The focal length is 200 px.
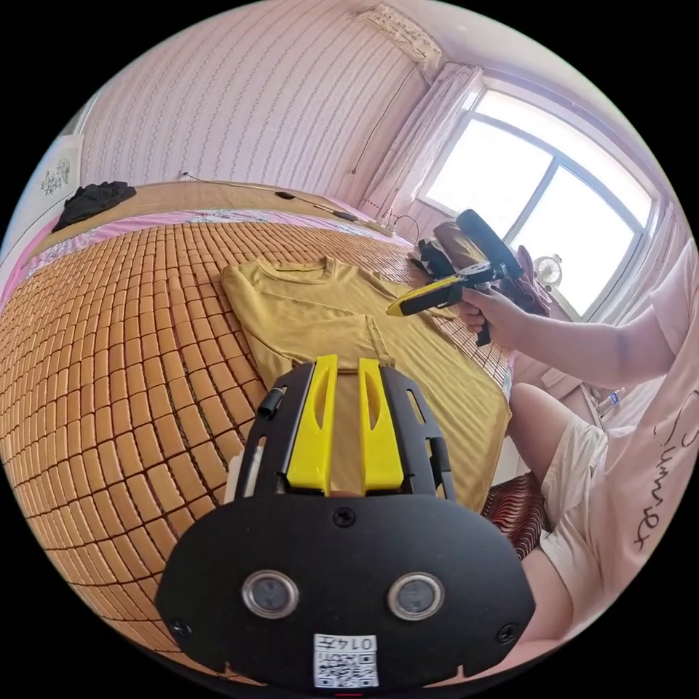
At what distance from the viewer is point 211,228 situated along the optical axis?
39.8 cm

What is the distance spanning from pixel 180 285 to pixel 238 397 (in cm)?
21.8

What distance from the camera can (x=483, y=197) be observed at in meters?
1.268

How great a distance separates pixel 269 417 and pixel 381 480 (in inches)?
2.00

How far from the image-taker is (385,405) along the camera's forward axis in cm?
8.8

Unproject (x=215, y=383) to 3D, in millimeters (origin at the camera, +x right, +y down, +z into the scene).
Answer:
(-138, 27, 180)

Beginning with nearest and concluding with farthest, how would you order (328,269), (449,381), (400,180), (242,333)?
(242,333) → (449,381) → (328,269) → (400,180)

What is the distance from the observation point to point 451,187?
1403 mm

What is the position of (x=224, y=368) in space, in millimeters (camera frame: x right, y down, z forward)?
(-136, 12, 194)

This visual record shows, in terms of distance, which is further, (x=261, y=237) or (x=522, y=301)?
(x=522, y=301)

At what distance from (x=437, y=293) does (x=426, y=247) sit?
24.81 inches

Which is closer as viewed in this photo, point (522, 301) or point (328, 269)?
point (328, 269)

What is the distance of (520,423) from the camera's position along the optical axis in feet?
1.399

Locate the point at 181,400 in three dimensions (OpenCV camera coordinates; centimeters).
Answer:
(-16.0, 4.1, 15.1)

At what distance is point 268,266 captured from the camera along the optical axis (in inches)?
13.81

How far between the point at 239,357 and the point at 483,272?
0.320 m

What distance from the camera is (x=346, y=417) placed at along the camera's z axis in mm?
220

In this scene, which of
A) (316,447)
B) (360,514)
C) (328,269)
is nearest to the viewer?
(360,514)

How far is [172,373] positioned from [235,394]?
0.073 m

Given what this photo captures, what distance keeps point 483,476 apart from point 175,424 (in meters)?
0.381

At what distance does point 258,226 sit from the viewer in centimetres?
50.1

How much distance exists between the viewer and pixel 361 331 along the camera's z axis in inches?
13.17
